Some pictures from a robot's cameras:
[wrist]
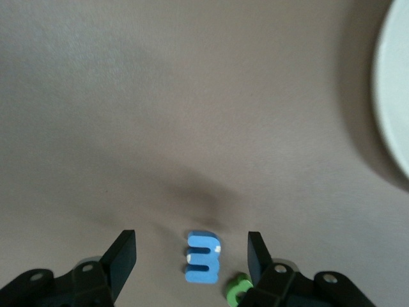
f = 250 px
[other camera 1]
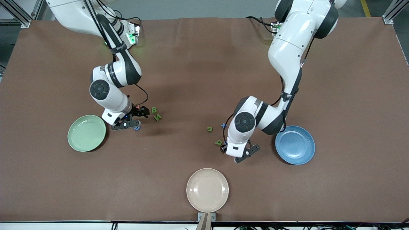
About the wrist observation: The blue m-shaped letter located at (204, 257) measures 23 millimeters across.
